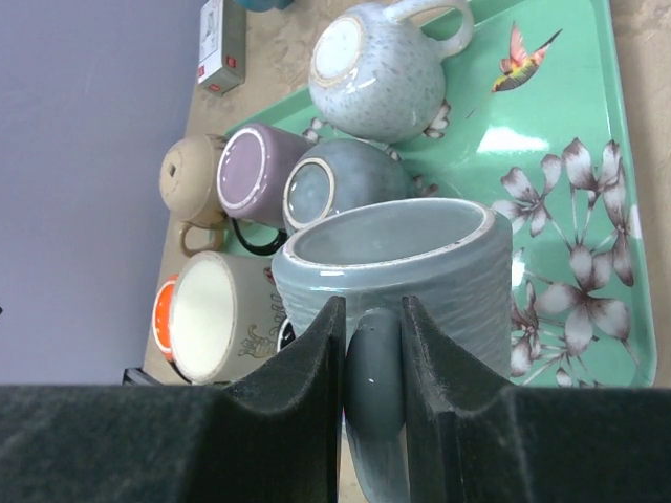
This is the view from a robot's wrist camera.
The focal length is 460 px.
Taking 20 centimetres as the threshold, is the surface at <584, 66> beyond it from the camera? -> Yes.
Estimate the camera's range to the surface at <439, 230>. Measure in cm. -> 20.5 centimetres.
What is the depth value of the surface at <343, 272> (cm)? -> 15.7 centimetres.
